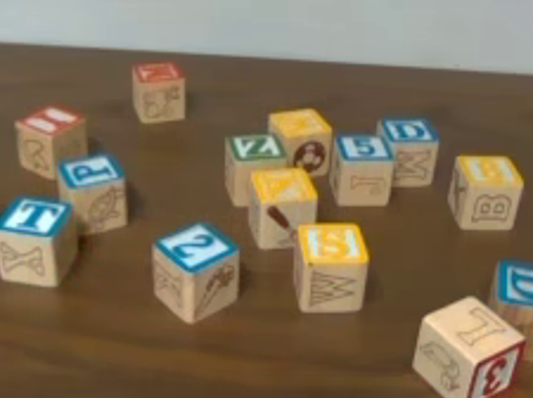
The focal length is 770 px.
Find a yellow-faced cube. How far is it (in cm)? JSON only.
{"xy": [484, 195], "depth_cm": 40.9}
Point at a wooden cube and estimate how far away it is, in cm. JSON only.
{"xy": [470, 347], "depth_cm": 30.3}
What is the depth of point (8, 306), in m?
0.358
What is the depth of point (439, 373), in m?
0.315
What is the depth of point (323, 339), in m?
0.347
